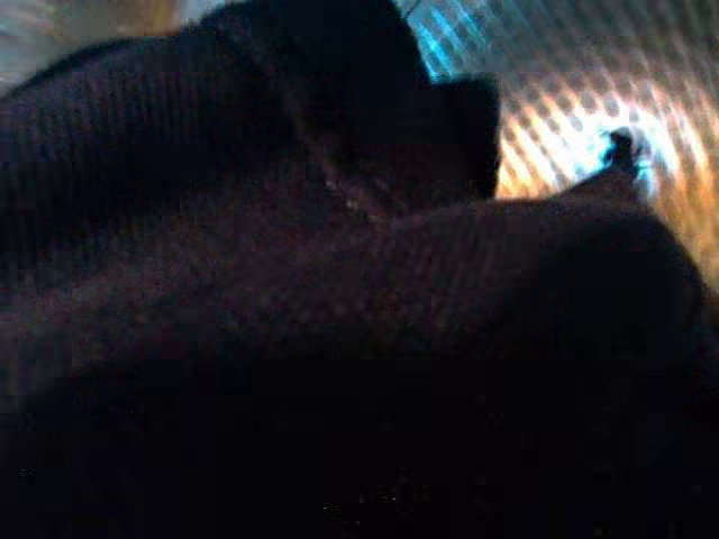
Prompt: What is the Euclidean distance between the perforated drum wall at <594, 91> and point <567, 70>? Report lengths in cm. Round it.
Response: About 2 centimetres.

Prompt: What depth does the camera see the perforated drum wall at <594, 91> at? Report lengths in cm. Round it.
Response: About 28 centimetres.

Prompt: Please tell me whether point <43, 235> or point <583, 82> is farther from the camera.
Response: Point <583, 82>.

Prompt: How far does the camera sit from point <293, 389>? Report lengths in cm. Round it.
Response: About 6 centimetres.

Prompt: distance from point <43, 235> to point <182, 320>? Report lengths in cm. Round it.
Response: About 2 centimetres.

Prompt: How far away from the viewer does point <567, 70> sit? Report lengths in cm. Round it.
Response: About 28 centimetres.

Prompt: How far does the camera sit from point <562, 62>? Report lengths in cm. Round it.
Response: About 28 centimetres.

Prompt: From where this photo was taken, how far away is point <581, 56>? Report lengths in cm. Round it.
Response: About 27 centimetres.

